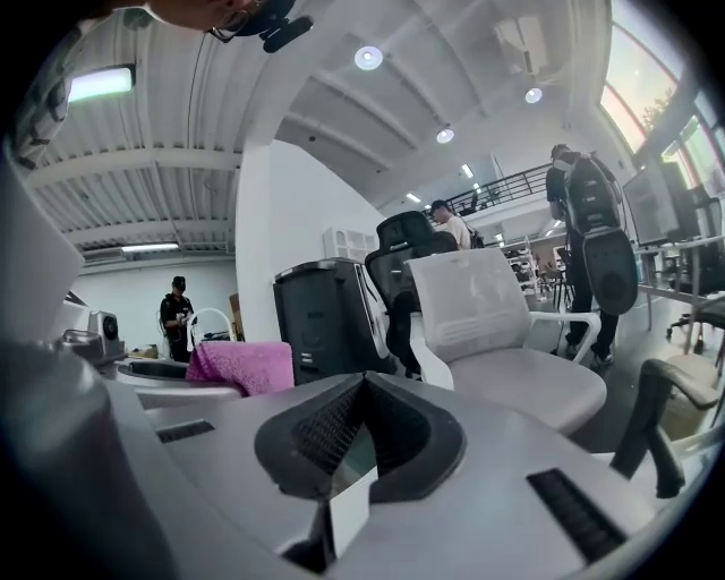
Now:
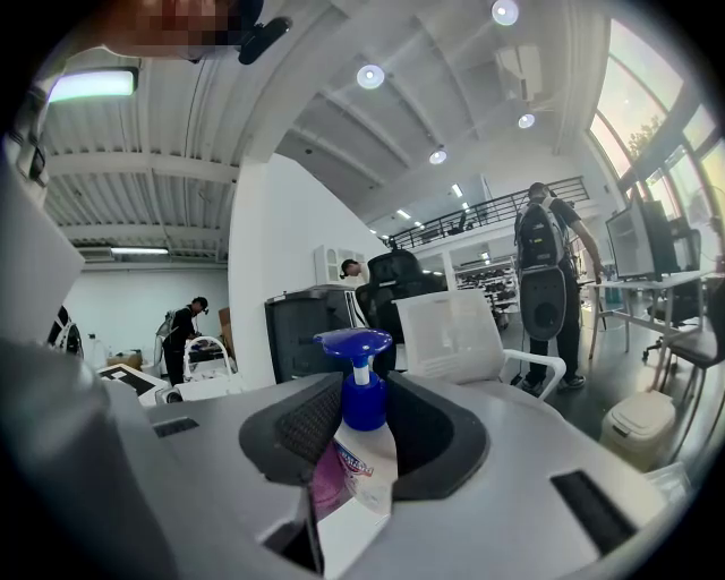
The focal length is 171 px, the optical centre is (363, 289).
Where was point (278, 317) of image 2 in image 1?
[286, 294]
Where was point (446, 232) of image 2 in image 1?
[458, 213]
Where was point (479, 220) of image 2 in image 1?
[492, 199]
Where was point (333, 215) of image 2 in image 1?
[341, 199]
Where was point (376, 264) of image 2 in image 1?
[385, 228]
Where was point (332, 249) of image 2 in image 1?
[341, 231]
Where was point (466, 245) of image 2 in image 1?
[479, 225]
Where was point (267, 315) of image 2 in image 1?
[276, 293]
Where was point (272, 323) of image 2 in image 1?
[281, 301]
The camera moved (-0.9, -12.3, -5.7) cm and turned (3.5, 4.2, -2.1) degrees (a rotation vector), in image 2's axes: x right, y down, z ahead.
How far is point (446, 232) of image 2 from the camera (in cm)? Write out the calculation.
Same point in image 1: (458, 213)
Lens distortion: too large to triangulate
Depth by eye: about 524.7 cm
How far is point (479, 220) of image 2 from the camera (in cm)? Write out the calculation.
Same point in image 1: (492, 199)
Lens distortion: too large to triangulate
Depth by eye: about 455.7 cm
